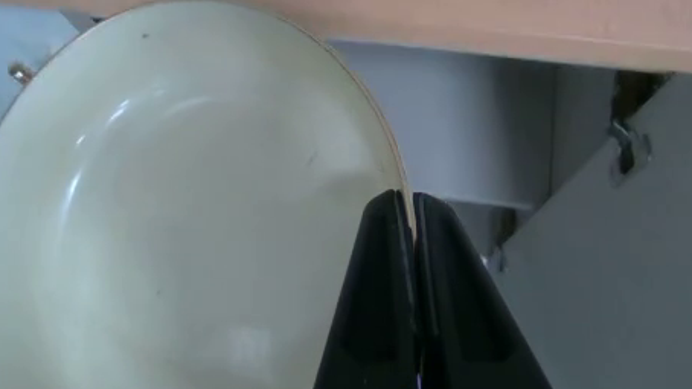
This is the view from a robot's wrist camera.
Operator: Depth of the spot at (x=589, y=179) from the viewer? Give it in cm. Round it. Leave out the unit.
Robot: 41
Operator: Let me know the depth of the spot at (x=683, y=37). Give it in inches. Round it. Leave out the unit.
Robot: 9
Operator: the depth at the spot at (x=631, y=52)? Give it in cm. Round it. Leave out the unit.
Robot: 24
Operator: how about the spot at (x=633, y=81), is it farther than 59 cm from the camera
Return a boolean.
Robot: False
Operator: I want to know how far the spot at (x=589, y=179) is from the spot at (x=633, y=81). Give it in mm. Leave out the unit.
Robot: 88
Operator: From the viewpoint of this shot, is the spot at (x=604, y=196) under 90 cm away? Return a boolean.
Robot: True
